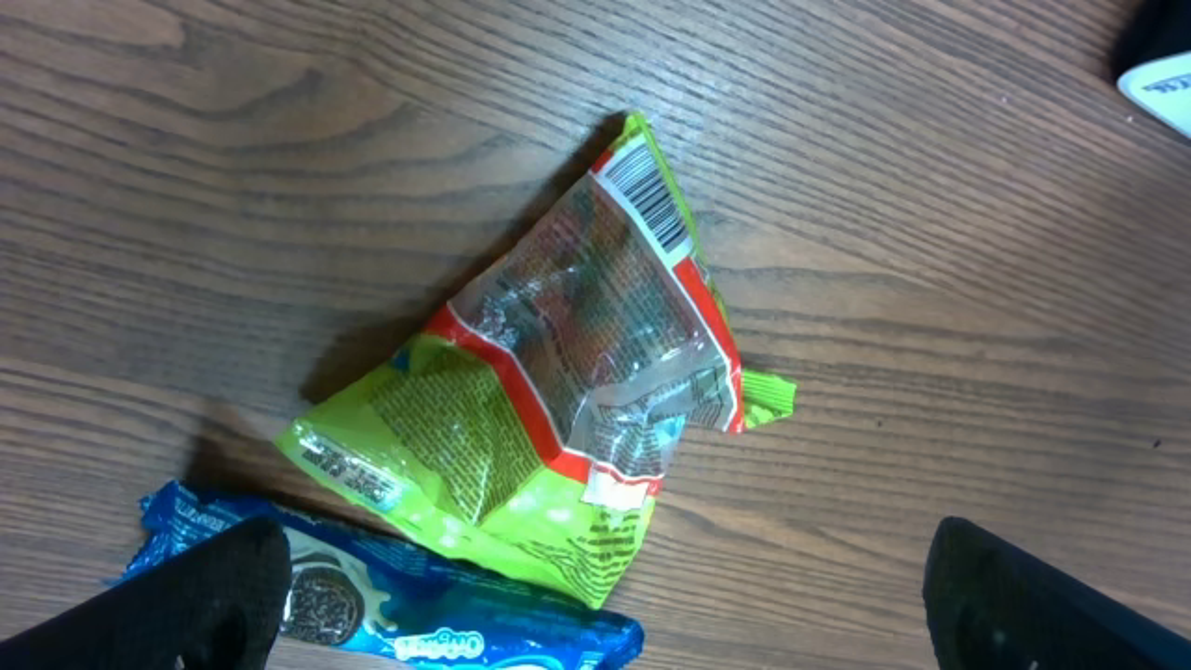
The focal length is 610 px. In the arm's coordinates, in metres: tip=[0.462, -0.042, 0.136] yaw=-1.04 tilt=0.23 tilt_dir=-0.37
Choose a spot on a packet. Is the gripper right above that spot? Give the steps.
Packet: pixel (497, 440)
Where the gripper would land: (535, 338)
Gap right in the image ≈ -0.013 m
Gap up in the image ≈ -0.034 m
Image right, in the arm's axes = (cos(yaw), sin(yaw)) = (cos(-1.04), sin(-1.04)) = (0.506, -0.862)
Image up, in the arm's axes = (-sin(yaw), cos(yaw)) = (0.862, 0.506)
Move = gap right × image right + gap up × image up = -0.013 × (0.506, -0.862) + (-0.034) × (0.862, 0.506) = (-0.036, -0.006) m
Target = tip + move = (0.462, -0.042) + (-0.036, -0.006) = (0.426, -0.048) m
Distance to move = √((-0.036)² + (-0.006)²) = 0.036 m
Lined up (within 0.02 m)? 0.036 ≥ 0.02, so no
